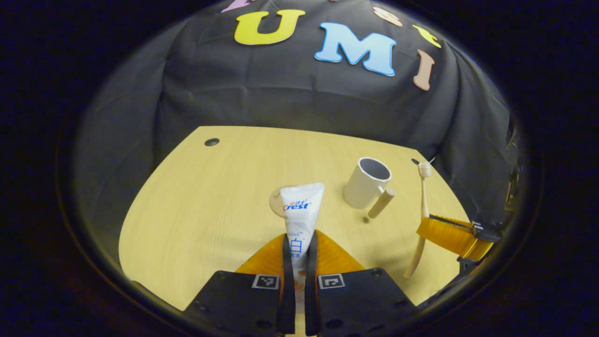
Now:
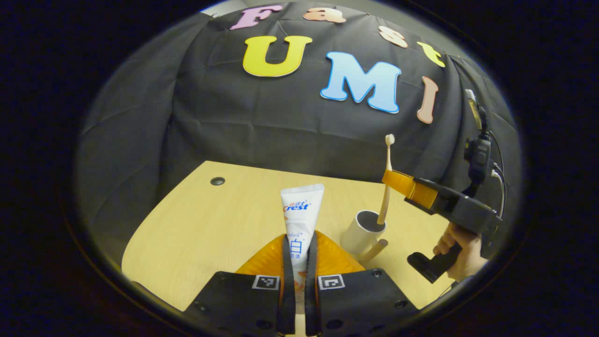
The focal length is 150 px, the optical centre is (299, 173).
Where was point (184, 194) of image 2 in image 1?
[178, 160]
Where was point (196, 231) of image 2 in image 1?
[191, 192]
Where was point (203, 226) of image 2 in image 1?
[198, 186]
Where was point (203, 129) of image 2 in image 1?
[195, 98]
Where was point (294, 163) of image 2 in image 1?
[290, 122]
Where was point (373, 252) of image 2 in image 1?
[380, 205]
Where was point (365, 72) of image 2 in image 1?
[359, 40]
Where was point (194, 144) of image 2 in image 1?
[186, 112]
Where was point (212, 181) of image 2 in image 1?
[206, 143]
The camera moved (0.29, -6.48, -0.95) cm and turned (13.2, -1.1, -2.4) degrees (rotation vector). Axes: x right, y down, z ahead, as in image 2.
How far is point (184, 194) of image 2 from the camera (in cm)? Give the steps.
Same point in image 1: (178, 160)
Lens distortion: too large to triangulate
Depth: about 42.6 cm
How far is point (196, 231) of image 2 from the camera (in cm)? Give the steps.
Same point in image 1: (191, 192)
Lens distortion: too large to triangulate
Depth: about 31.2 cm
